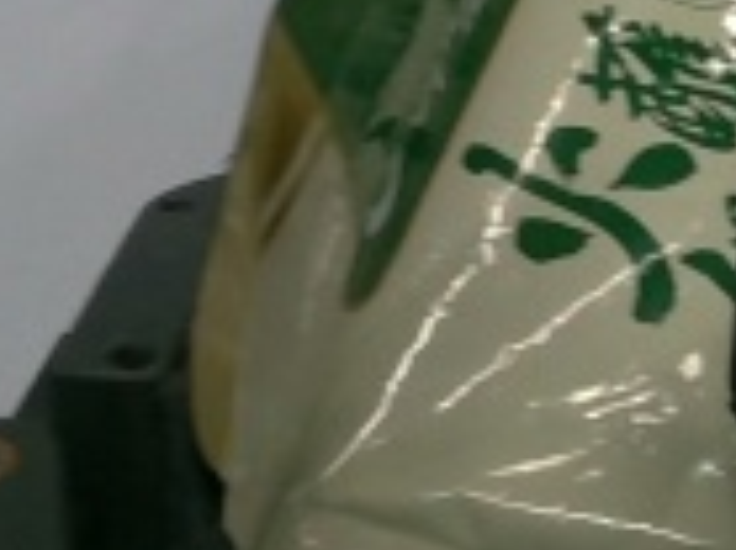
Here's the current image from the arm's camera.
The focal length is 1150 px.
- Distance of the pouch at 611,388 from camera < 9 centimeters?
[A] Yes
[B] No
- B
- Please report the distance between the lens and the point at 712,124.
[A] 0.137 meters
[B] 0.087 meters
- A
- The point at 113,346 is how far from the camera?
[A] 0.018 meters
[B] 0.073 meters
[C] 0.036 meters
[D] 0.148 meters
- B
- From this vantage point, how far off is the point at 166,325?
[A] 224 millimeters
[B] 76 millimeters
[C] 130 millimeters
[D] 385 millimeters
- B
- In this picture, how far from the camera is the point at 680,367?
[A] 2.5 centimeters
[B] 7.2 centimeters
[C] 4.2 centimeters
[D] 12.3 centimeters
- D
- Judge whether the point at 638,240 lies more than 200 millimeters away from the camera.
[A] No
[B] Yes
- A
